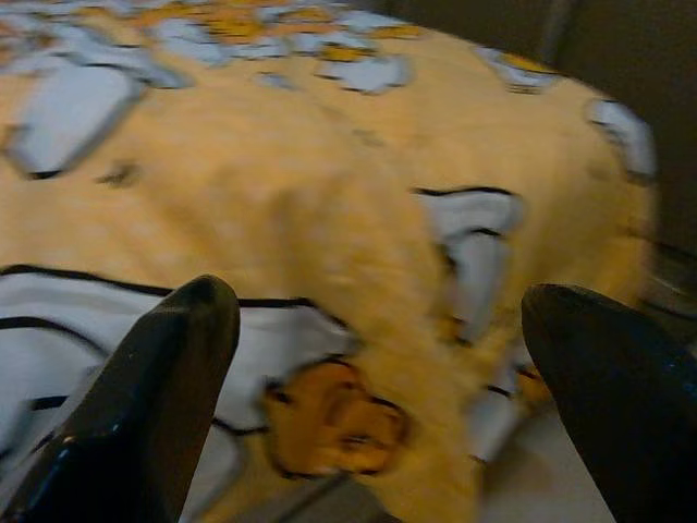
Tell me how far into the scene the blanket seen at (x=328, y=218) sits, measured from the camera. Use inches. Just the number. 11.5
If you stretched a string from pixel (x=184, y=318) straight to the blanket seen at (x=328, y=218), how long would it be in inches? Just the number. 8.6
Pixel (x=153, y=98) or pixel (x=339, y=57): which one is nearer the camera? pixel (x=153, y=98)
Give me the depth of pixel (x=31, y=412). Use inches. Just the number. 8.9
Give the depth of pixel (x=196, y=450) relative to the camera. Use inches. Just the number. 3.2
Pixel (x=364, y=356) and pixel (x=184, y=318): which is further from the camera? pixel (x=364, y=356)
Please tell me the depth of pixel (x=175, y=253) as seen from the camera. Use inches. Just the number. 10.9
